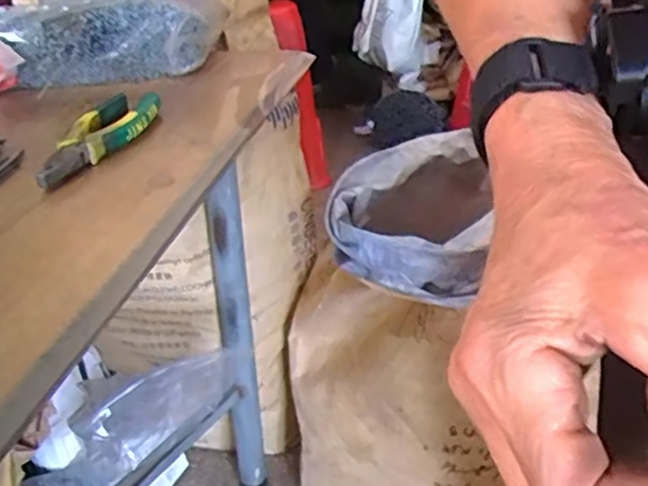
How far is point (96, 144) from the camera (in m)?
0.495
